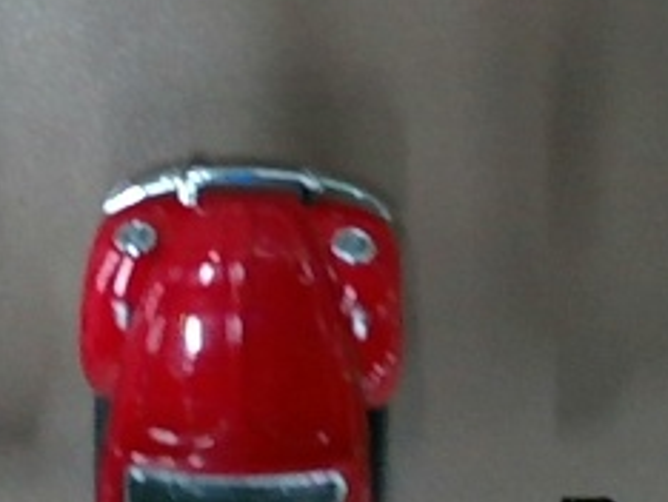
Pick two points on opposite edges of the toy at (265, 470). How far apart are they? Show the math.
True size ≈ 3.7 cm
Endpoints: (98, 470), (375, 470)
Size in the image = 375 − 98 = 277 px
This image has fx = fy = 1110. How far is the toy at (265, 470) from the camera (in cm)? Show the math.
Depth = focal length × true size / size in the image = 1110 × 3.7 / 277 = 14.8 cm
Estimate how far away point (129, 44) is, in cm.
16.1
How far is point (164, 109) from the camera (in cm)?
16.2
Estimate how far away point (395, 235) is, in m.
0.159
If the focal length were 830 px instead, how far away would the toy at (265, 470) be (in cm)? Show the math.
Depth = focal length × true size / size in the image = 830 × 3.7 / 277 = 11.1 cm
